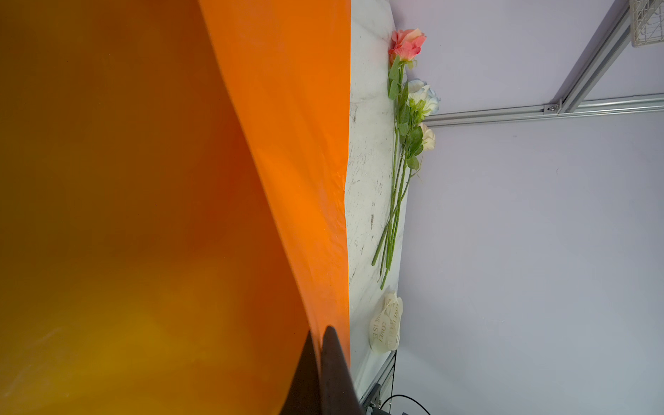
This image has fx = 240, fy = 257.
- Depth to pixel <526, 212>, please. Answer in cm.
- About 69.8 cm.
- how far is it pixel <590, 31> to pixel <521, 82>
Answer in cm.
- Roughly 15.5 cm.
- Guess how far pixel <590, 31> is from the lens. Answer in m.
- Roughly 0.482 m.
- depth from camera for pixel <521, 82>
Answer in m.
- Roughly 0.635 m.
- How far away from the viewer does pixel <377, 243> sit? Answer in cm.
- I'd estimate 50.5 cm.
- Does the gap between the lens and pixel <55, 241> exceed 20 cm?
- No.
